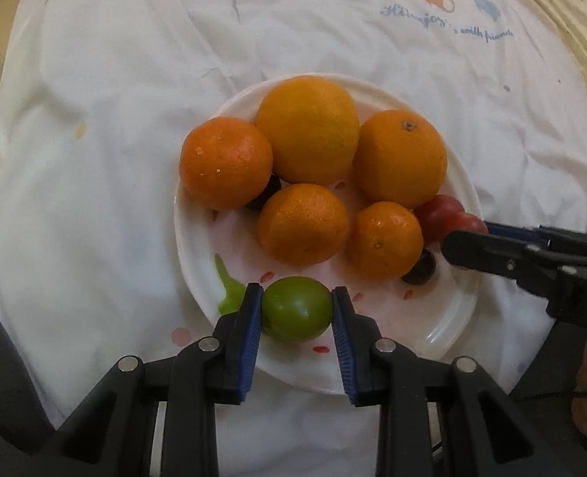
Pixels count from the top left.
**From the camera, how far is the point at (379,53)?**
19.4 cm

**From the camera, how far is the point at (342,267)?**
16.0 cm

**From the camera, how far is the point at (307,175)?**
13.1 cm

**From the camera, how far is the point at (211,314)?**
11.5 cm

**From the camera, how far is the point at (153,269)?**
12.3 cm

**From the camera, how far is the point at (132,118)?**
13.1 cm

